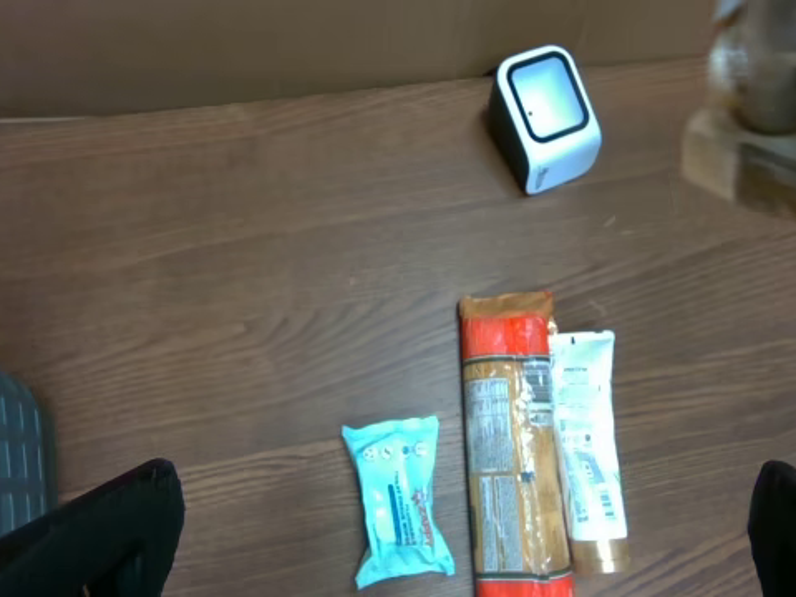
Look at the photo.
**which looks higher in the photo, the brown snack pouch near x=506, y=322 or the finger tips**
the brown snack pouch near x=506, y=322

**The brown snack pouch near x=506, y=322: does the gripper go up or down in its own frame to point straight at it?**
down

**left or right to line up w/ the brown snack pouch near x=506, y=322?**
right

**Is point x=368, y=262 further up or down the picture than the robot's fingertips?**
up

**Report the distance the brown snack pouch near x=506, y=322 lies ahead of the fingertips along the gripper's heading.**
~374mm

